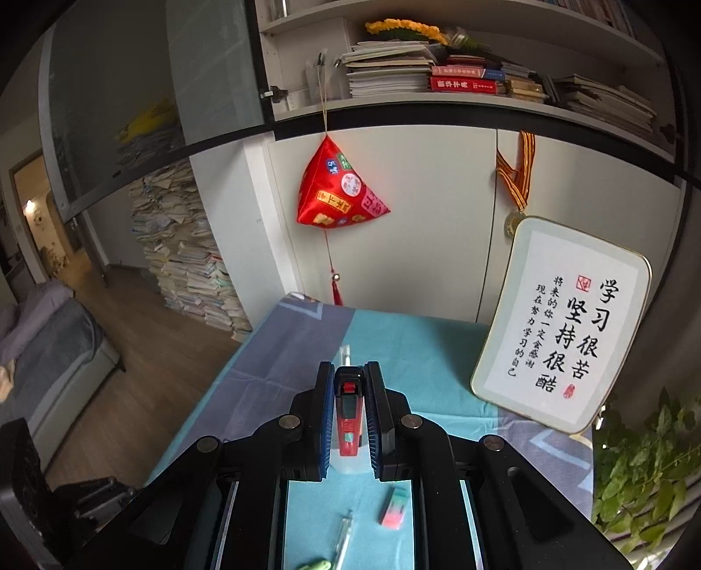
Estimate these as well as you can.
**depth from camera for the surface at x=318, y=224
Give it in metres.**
Somewhere near 0.499 metres.

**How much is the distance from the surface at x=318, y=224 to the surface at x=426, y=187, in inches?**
Roughly 9.2 inches in a straight line.

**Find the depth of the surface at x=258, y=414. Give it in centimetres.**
Close to 34.9 centimetres.

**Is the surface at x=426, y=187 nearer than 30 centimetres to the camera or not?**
Nope

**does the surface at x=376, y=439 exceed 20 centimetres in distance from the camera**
Nope

